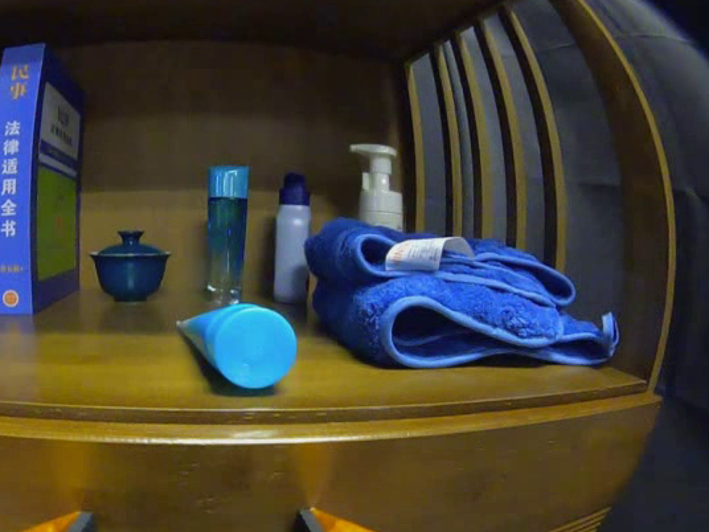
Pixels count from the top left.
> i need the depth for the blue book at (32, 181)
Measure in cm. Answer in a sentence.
I'd say 25.9cm.
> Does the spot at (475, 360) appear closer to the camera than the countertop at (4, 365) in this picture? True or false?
false
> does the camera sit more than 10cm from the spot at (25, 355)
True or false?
true
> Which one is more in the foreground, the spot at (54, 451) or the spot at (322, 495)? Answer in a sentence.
The spot at (54, 451) is closest.
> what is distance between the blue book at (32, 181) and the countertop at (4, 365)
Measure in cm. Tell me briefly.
About 19.7cm.
